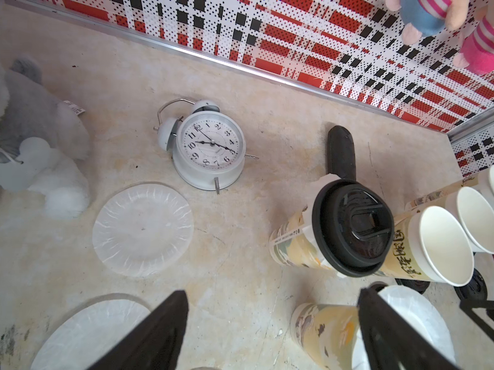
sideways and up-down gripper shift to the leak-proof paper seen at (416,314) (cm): right: 13.4, down: 10.3
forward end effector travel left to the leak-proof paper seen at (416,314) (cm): 5.9
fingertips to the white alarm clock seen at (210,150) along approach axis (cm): 24.7
